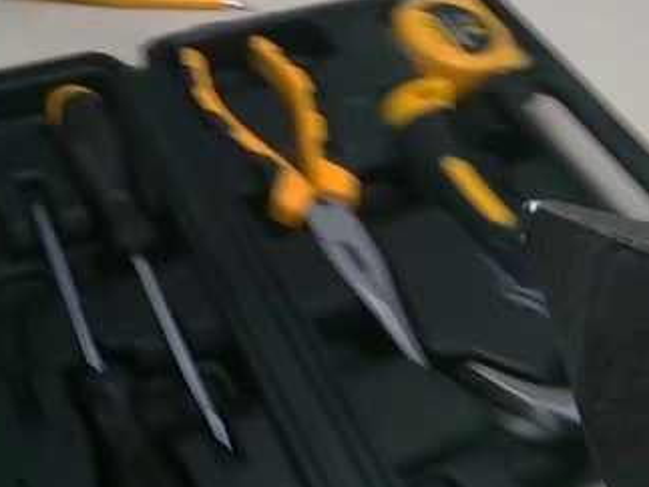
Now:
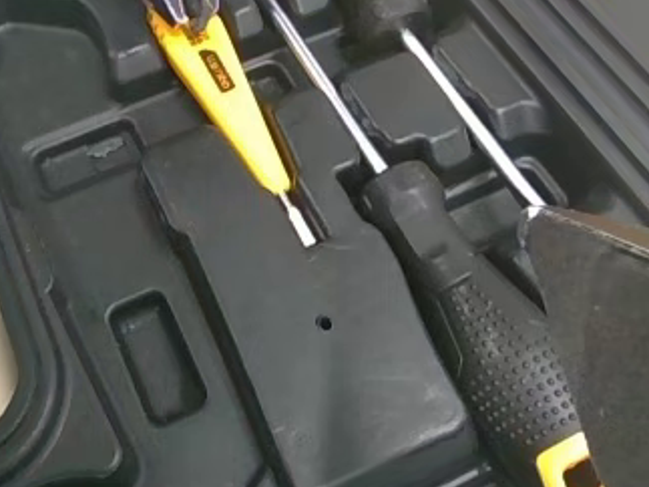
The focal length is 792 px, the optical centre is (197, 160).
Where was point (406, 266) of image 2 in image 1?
[96, 443]
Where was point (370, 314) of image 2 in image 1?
[60, 481]
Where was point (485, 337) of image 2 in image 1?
out of view
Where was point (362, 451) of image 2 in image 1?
out of view
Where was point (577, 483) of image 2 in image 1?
out of view
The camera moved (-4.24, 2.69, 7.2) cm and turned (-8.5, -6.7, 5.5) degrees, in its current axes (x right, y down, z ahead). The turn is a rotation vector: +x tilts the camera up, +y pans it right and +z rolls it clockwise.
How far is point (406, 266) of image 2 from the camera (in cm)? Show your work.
Match in image 1: (96, 443)
Lens distortion: small
With the camera's turn undone = (96, 443) rotated by (8.5, 6.7, -5.5) degrees = (212, 319)
Parallax in x = 212 - 406 = -194 px
Pixels from centre = 212 - 197 = 15 px
Depth = (focal length * move right - pixels from centre * move ahead) / parallax = (792 * (-4.24) - 15 * 7.2) / (-194) = (-3358.08 - 108) / (-194) = -3466.08 / (-194) = 17.9 cm
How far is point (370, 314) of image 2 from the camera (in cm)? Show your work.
Match in image 1: (60, 481)
Lens distortion: small
With the camera's turn undone = (60, 481) rotated by (8.5, 6.7, -5.5) degrees = (182, 355)
Parallax in x = 182 - 370 = -188 px
Pixels from centre = 182 - 197 = -15 px
Depth = (focal length * move right - pixels from centre * move ahead) / parallax = (792 * (-4.24) - (-15) * 7.2) / (-188) = (-3358.08 - (-108)) / (-188) = -3250.08 / (-188) = 17.3 cm
